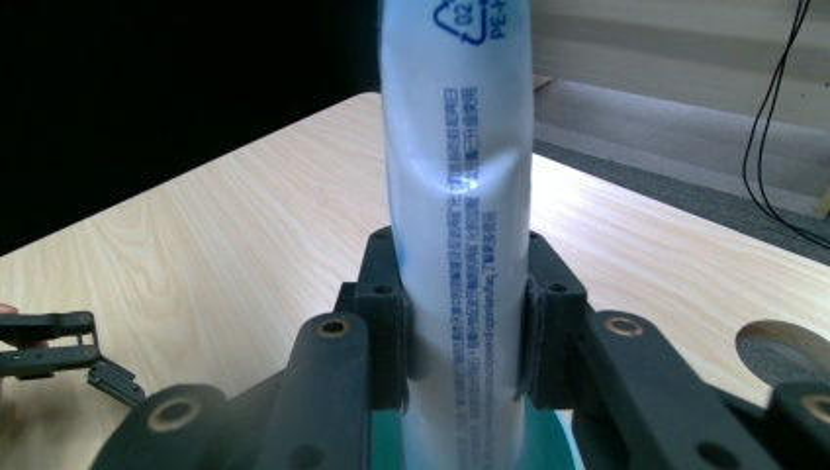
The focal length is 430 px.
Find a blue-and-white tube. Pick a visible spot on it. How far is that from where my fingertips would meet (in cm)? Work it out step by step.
Where the fingertips would meet: at (448, 259), depth ≈ 11.2 cm
Blue-and-white tube: at (457, 73), depth ≈ 6.4 cm
Forward = object depth − fingertip depth = 6.4 − 11.2 = -4.8 cm
Right of the fingertips ≈ -0.2 cm
Down from the fingertips ≈ -3.1 cm
Distance = √(forward² + right² + down²) = √((-4.8)² + (-0.2)² + (-3.1)²) = 5.7 cm
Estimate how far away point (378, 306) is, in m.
0.077
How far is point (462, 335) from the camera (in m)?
0.078
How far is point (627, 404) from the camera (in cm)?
5.5
